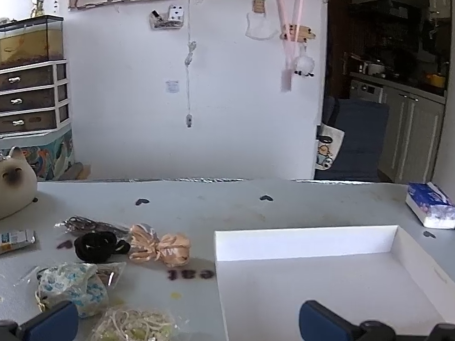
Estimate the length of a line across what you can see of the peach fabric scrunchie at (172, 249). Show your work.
Actual size ≈ 9.1 cm
Edges: (130, 241), (189, 252)
Size in the image = √((189 - 130)² + (252 - 241)²) = 60 px
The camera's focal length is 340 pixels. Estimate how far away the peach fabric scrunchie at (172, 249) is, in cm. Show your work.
Distance from the camera = focal length · actual size / size in the image = 340 · 9.1 / 60 = 51.6 cm
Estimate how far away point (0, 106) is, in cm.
123.0
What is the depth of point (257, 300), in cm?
43.1
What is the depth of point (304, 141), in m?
1.544
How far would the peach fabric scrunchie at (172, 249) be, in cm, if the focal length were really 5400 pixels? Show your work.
Distance from the camera = focal length · actual size / size in the image = 5400 · 9.1 / 60 = 819.0 cm
